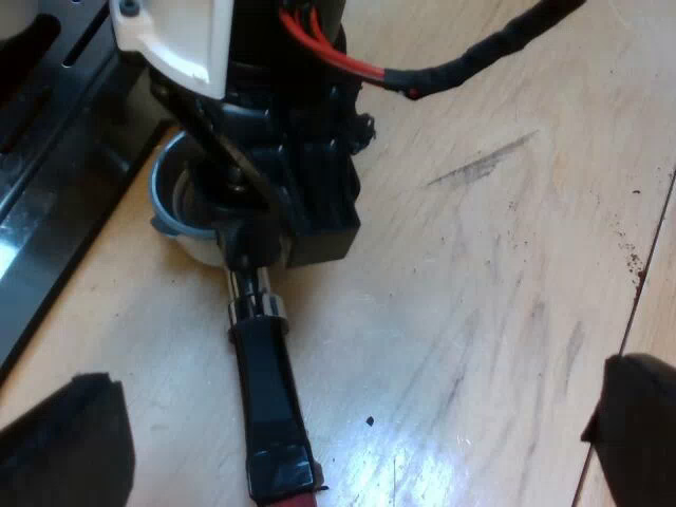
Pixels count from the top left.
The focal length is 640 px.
Depth ordering question: the spot at pixel (574, 367) in front of the spot at pixel (569, 22) relative to the camera? Reply YES or NO.
Answer: YES.
how far away is the spot at pixel (631, 75) from the camera in this shot
Give it in inches. Digits only.
Answer: 14.3
How far into the scene is the spot at pixel (319, 296), counting from the camera? Give it in inches. Digits only.
Answer: 12.1
Distance of the spot at pixel (649, 241) relative to the spot at pixel (569, 22)? Give it in inches. Digits only.
Answer: 5.6
From the camera, how far is the spot at pixel (442, 448)? Give it in inches. Digits only.
Answer: 11.1
need distance the spot at pixel (319, 296) to the spot at pixel (158, 327)
Give it in inches. Digits only.
Answer: 3.0
Along the viewing direction, how far away is the spot at pixel (649, 241)? Give it in inches. Digits only.
Answer: 12.8
What is the depth value of the spot at pixel (158, 327)? Give it in inches. Digits only.
Answer: 11.8
